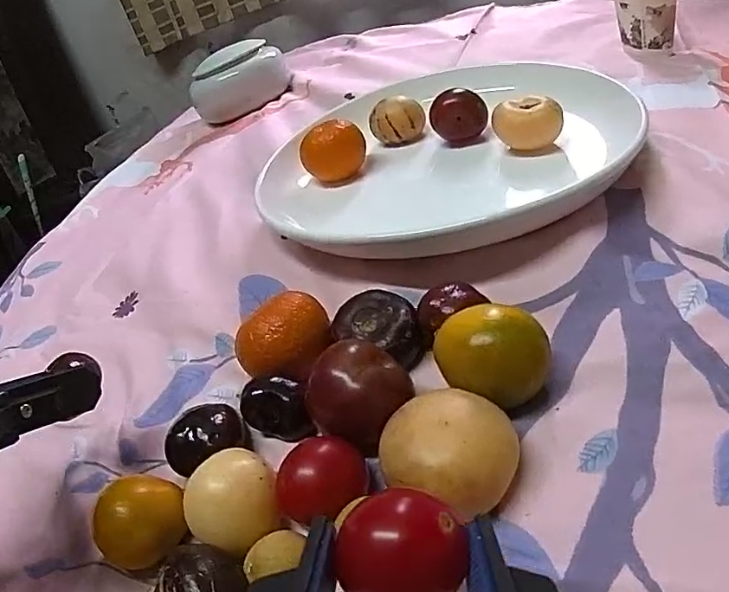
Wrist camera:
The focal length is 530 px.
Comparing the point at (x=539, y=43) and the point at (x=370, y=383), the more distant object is the point at (x=539, y=43).
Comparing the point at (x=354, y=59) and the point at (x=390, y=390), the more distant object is the point at (x=354, y=59).
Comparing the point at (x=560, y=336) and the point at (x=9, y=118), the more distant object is the point at (x=9, y=118).
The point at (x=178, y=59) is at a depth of 145.3 centimetres.
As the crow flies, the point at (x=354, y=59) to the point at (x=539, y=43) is 24.5 centimetres.
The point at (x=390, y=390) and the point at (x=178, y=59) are 159.5 centimetres apart.
